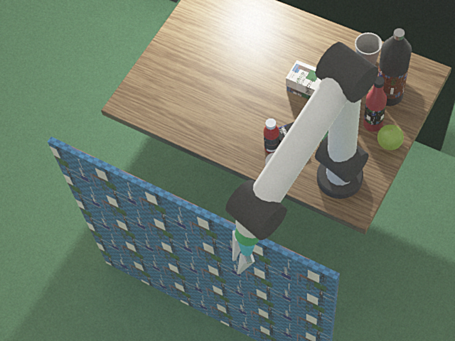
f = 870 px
Query: is the surface at x=38, y=231 more distant from the lens than the surface at x=391, y=145
Result: yes
Query: How far from the camera would you say the bottle at x=271, y=136 is in m? Reply in plain English.
Result: The camera is 2.57 meters from the bottle at x=271, y=136.
Query: What's the camera's distance to the cup at x=368, y=46 in m? Reply in plain English.
Result: Estimated at 2.77 meters.
Query: From the camera, how far is the surface at x=363, y=45 in m? Reply in plain English.
Result: It's 2.77 meters away.
Query: How far is the surface at x=195, y=280 from where the picture was taken in m? Reply in plain English.
Result: About 2.96 meters.
Query: How far from the camera would you say the surface at x=275, y=74 is in m? Reply in plain English.
Result: I'd estimate 2.80 meters.
Query: What distance is the surface at x=359, y=35 from the camera at in m? Reply in plain English.
Result: I'd say 2.72 meters.
Query: Depth of the surface at x=271, y=139 from the viewer in m? Reply in plain English.
Result: Roughly 2.58 meters from the viewpoint.
